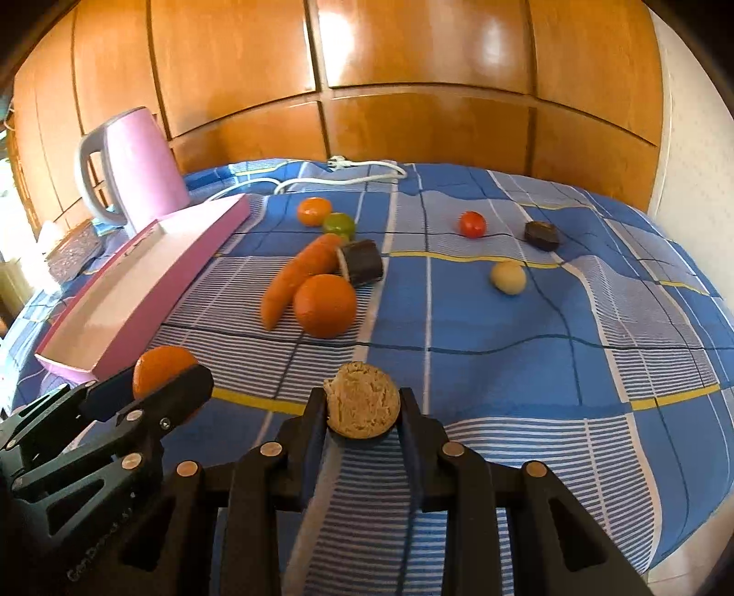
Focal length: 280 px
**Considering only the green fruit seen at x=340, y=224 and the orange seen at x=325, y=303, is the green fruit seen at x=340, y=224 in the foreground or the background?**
The background.

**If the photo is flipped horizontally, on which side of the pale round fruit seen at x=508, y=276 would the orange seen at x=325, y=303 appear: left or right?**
Right.

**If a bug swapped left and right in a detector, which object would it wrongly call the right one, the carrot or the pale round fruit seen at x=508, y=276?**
The carrot.

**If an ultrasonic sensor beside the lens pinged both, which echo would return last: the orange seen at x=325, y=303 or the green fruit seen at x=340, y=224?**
The green fruit.

